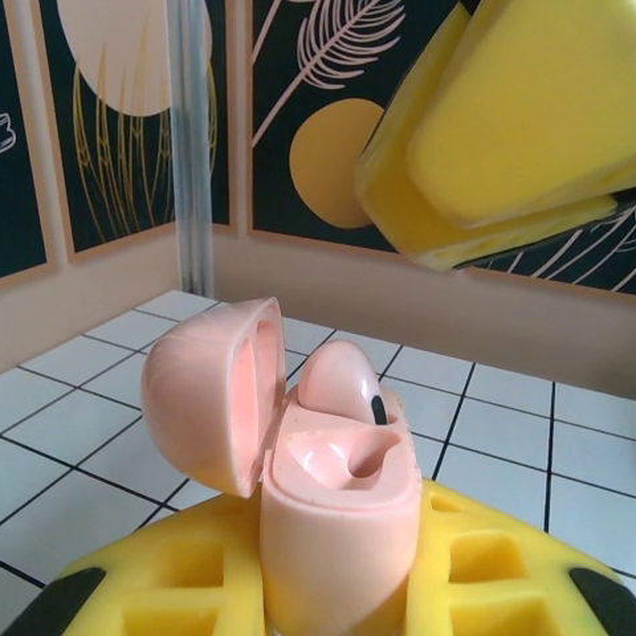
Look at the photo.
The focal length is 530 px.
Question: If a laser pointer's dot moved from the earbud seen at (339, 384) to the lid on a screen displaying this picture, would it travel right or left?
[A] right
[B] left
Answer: B

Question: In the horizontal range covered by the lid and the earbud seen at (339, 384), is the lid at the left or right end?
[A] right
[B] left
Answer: B

